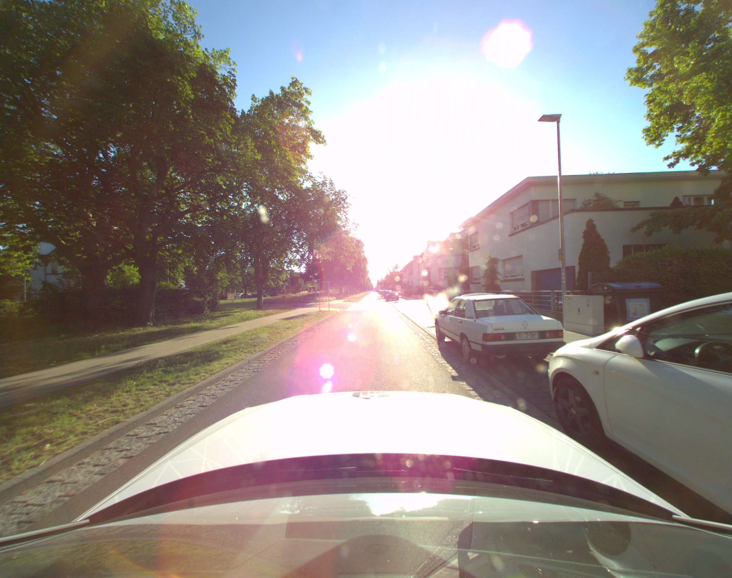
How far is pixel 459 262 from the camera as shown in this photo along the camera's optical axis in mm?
37923

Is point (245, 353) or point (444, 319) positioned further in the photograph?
point (444, 319)

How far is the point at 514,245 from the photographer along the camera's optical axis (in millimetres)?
18429

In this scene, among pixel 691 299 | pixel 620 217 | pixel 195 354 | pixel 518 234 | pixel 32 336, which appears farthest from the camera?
pixel 518 234

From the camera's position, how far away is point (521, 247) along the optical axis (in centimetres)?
1751

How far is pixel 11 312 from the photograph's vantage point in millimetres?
7780

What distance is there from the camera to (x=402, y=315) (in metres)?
17.3

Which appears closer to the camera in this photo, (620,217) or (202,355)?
(202,355)

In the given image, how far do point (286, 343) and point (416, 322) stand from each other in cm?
670

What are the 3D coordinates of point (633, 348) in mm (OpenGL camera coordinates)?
(2019, -468, -2112)

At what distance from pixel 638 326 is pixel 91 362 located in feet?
29.1

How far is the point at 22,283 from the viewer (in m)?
40.7

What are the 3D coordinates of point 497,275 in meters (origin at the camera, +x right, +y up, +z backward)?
(9.71, 0.87, -20.99)

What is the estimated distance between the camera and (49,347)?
679 cm

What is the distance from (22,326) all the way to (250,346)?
6425mm

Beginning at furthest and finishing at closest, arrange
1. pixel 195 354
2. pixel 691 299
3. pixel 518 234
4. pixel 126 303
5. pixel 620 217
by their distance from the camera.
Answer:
1. pixel 518 234
2. pixel 620 217
3. pixel 126 303
4. pixel 195 354
5. pixel 691 299

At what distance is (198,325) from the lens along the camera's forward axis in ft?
37.0

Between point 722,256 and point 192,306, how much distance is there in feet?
72.9

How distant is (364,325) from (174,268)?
827cm

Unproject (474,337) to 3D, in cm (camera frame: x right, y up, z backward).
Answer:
(202, -97, -534)

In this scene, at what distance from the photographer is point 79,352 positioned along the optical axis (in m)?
6.46

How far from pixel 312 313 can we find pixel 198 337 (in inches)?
380

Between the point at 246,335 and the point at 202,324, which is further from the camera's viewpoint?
the point at 202,324
